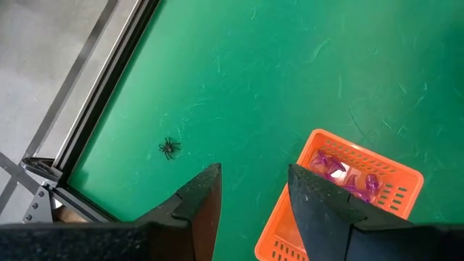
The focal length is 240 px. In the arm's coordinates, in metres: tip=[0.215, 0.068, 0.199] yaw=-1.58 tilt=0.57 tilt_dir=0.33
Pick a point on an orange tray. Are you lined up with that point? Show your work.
Orange tray: pixel (279, 246)
Where the gripper would land: (275, 176)
Offset right in the image ≈ 0.003 m
Offset up in the image ≈ -0.083 m
Image right, in the arm's axes = (cos(yaw), sin(yaw)) = (cos(-1.58), sin(-1.58)) = (-0.009, -1.000)
Image up, in the arm's axes = (-sin(yaw), cos(yaw)) = (1.000, -0.009)
Move = offset right × image right + offset up × image up = 0.003 × (-0.009, -1.000) + (-0.083) × (1.000, -0.009) = (-0.083, -0.002) m
Target = tip + move = (0.215, 0.068) + (-0.083, -0.002) = (0.132, 0.066) m
Length of the move = √((-0.083)² + (-0.002)²) = 0.083 m
Lined up (within 0.02 m)? 0.083 ≥ 0.02, so no
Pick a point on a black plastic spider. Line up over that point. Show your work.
Black plastic spider: pixel (170, 147)
Where the gripper would land: (275, 176)
Offset right in the image ≈ -0.153 m
Offset up in the image ≈ 0.042 m
Image right, in the arm's axes = (cos(yaw), sin(yaw)) = (cos(-1.58), sin(-1.58)) = (-0.009, -1.000)
Image up, in the arm's axes = (-sin(yaw), cos(yaw)) = (1.000, -0.009)
Move = offset right × image right + offset up × image up = -0.153 × (-0.009, -1.000) + 0.042 × (1.000, -0.009) = (0.043, 0.153) m
Target = tip + move = (0.215, 0.068) + (0.043, 0.153) = (0.258, 0.221) m
Length of the move = √(0.043² + 0.153²) = 0.159 m
Lined up already (within 0.02 m)? 0.159 ≥ 0.02, so no
